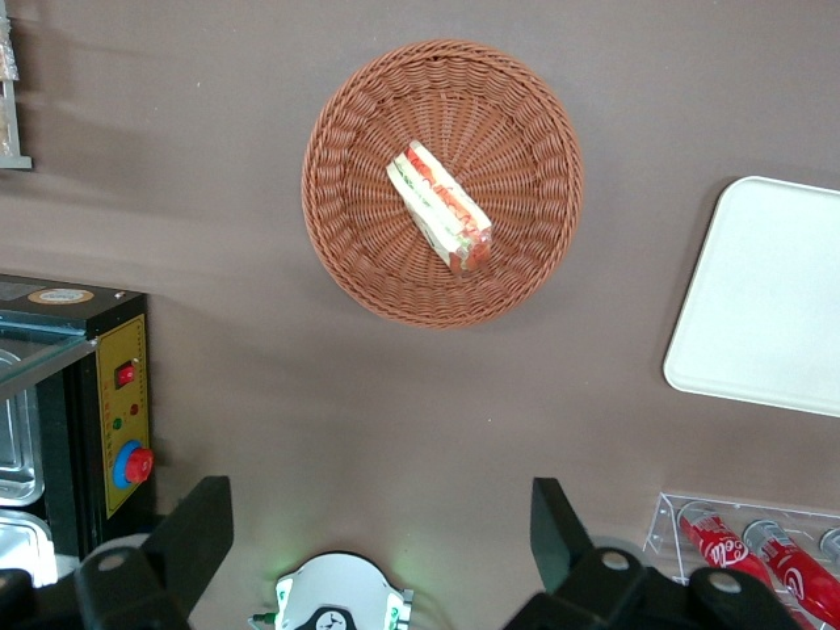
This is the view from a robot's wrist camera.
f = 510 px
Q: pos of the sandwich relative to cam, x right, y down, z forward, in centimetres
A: (1.7, -10.9, 48.7)
